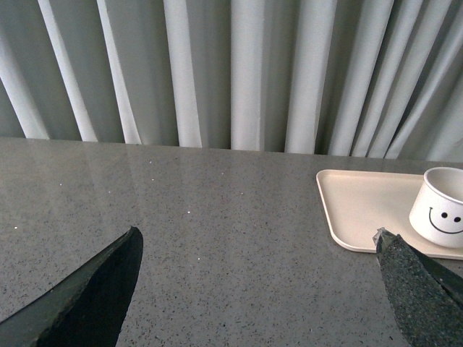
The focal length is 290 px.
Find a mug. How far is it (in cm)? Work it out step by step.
Position in the image: (436, 213)
Endpoints: (436, 168), (436, 243)
Apparent size = 243 - 168 = 75 px
True size ~ 11.3 cm
Depth = focal length * true size / apparent size = 290 * 11.3 / 75 = 43.7 cm
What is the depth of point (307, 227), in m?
0.464
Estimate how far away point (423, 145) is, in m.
0.682
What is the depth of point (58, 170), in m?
0.617
